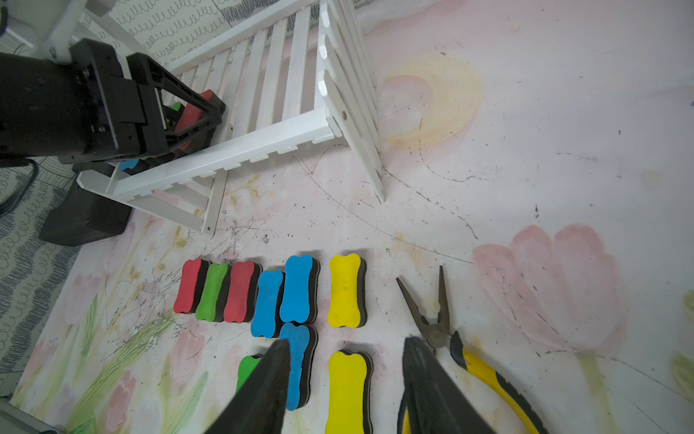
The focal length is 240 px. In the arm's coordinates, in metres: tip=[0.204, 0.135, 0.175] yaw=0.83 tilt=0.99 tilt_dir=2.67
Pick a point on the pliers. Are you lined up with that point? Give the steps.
Pliers: at (437, 335)
Where the gripper would land if lowered straight down: (409, 348)
Gap right in the picture ≈ 0.027 m
Gap up in the picture ≈ 0.010 m
Picture right, in the arm's axes = (cos(yaw), sin(yaw)) = (cos(0.83), sin(0.83)) = (0.675, 0.738)
Picture up, in the arm's axes = (-sin(yaw), cos(yaw)) = (-0.738, 0.675)
Move = gap right · picture right + gap up · picture up = 0.027 · (0.675, 0.738) + 0.010 · (-0.738, 0.675) = (0.011, 0.027) m
Goal = tip + move = (0.204, 0.135) + (0.011, 0.027) = (0.215, 0.162) m
Distance to move = √(0.011² + 0.027²) = 0.029 m
Lined up (within 0.02 m)? 0.029 ≥ 0.02, so no
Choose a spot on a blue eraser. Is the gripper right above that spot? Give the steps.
Blue eraser: at (266, 323)
Where the gripper would land if lowered straight down: (409, 348)
Gap right in the picture ≈ -0.158 m
Gap up in the picture ≈ 0.023 m
Picture right, in the arm's axes = (cos(yaw), sin(yaw)) = (cos(0.83), sin(0.83)) = (0.675, 0.738)
Picture up, in the arm's axes = (-sin(yaw), cos(yaw)) = (-0.738, 0.675)
Move = gap right · picture right + gap up · picture up = -0.158 · (0.675, 0.738) + 0.023 · (-0.738, 0.675) = (-0.124, -0.101) m
Goal = tip + move = (0.204, 0.135) + (-0.124, -0.101) = (0.080, 0.034) m
Distance to move = √((-0.124)² + (-0.101)²) = 0.160 m
Lined up (within 0.02 m)? 0.160 ≥ 0.02, so no
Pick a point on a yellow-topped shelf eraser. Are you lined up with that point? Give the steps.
Yellow-topped shelf eraser: at (348, 267)
Where the gripper would land if lowered straight down: (409, 348)
Gap right in the picture ≈ -0.055 m
Gap up in the picture ≈ 0.073 m
Picture right, in the arm's axes = (cos(yaw), sin(yaw)) = (cos(0.83), sin(0.83)) = (0.675, 0.738)
Picture up, in the arm's axes = (-sin(yaw), cos(yaw)) = (-0.738, 0.675)
Move = gap right · picture right + gap up · picture up = -0.055 · (0.675, 0.738) + 0.073 · (-0.738, 0.675) = (-0.091, 0.009) m
Goal = tip + move = (0.204, 0.135) + (-0.091, 0.009) = (0.113, 0.144) m
Distance to move = √((-0.091)² + 0.009²) = 0.091 m
Lined up (within 0.02 m)? 0.091 ≥ 0.02, so no
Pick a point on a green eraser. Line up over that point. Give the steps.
Green eraser: at (215, 291)
Where the gripper would land if lowered straight down: (409, 348)
Gap right in the picture ≈ -0.246 m
Gap up in the picture ≈ 0.061 m
Picture right, in the arm's axes = (cos(yaw), sin(yaw)) = (cos(0.83), sin(0.83)) = (0.675, 0.738)
Picture up, in the arm's axes = (-sin(yaw), cos(yaw)) = (-0.738, 0.675)
Move = gap right · picture right + gap up · picture up = -0.246 · (0.675, 0.738) + 0.061 · (-0.738, 0.675) = (-0.211, -0.140) m
Goal = tip + move = (0.204, 0.135) + (-0.211, -0.140) = (-0.007, -0.005) m
Distance to move = √((-0.211)² + (-0.140)²) = 0.253 m
Lined up before the move (within 0.02 m)? 0.253 ≥ 0.02, so no
